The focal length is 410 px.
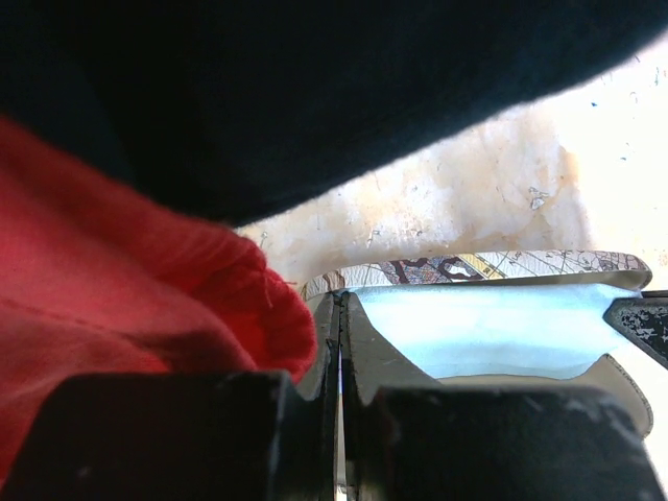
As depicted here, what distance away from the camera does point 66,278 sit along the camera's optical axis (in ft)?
0.375

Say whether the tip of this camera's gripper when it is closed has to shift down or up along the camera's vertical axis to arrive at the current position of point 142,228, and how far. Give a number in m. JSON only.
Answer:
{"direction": "up", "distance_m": 0.027}

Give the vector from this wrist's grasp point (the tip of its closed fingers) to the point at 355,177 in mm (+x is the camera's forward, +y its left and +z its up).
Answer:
(43, -7, 54)

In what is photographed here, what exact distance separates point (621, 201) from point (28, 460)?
268mm

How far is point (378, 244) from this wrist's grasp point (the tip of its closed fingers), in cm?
5.8

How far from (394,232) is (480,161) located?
5.9 centimetres

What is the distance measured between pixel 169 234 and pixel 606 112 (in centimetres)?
23.1

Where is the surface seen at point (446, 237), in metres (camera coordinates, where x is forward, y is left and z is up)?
(0.206, -0.054, 0.007)

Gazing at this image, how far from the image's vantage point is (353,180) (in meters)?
0.196

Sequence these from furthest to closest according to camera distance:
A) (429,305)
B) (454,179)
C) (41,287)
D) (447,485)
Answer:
(454,179)
(429,305)
(41,287)
(447,485)

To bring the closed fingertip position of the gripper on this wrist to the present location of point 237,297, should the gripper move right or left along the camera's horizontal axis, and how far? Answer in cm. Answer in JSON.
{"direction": "left", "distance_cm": 3.7}

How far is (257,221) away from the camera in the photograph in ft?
0.617

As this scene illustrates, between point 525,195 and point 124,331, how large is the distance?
0.194 metres

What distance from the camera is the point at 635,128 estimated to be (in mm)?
224

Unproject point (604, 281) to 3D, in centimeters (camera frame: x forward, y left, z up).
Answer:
(16.8, -11.1, -1.3)

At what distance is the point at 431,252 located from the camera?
0.205m

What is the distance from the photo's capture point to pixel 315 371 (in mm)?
80

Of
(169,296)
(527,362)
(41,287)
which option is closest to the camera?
(41,287)

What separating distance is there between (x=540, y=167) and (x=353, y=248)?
11.0cm

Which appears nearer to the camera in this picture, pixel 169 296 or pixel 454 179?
pixel 169 296

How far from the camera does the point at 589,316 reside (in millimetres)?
181

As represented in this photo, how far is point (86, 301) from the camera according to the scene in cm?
11.6

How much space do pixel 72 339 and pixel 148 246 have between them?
0.113ft

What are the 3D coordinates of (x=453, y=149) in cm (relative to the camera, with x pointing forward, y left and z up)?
(20.5, -5.7, 5.1)

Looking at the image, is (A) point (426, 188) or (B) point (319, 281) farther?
(A) point (426, 188)

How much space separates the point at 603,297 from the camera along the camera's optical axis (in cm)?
17.3

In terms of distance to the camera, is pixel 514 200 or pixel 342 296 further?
pixel 514 200
